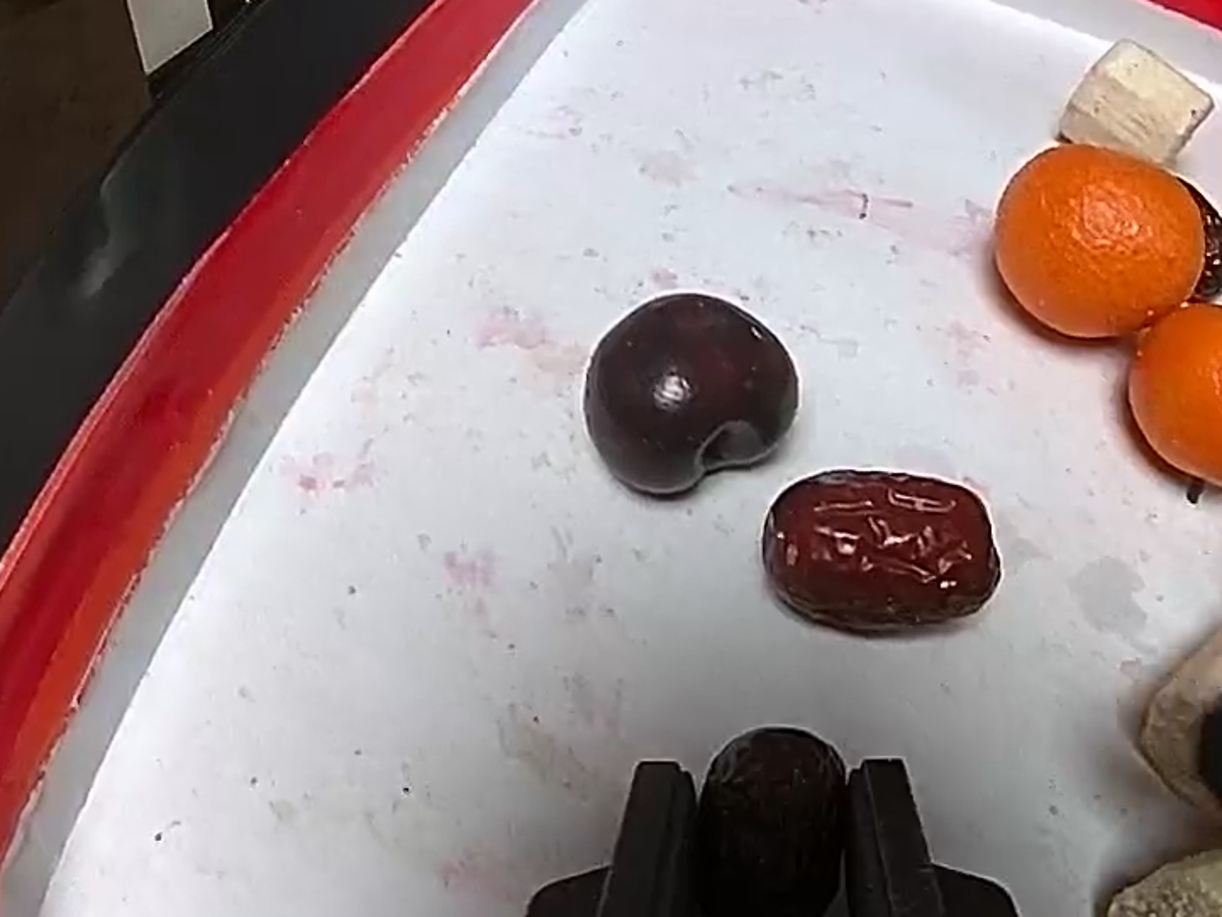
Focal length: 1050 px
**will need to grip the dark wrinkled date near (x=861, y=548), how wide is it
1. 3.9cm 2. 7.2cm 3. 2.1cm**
3. 2.1cm

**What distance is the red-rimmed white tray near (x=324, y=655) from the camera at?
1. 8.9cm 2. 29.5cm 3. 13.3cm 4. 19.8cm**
3. 13.3cm

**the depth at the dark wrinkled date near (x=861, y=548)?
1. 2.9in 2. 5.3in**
2. 5.3in

